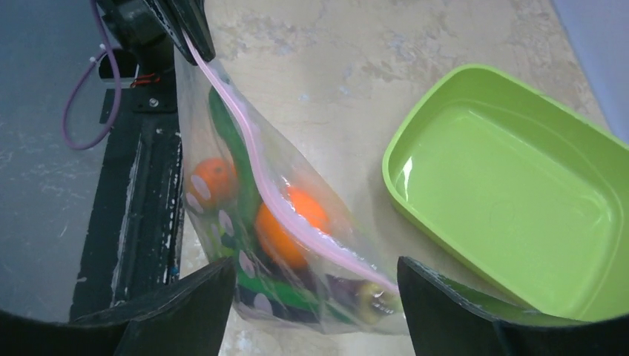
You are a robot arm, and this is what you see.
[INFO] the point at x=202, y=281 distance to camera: 10 centimetres.
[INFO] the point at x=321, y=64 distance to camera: 57 centimetres.
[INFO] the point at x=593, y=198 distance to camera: 49 centimetres.
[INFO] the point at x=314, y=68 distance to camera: 57 centimetres.
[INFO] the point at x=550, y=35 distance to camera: 63 centimetres.
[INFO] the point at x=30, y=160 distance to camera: 47 centimetres.
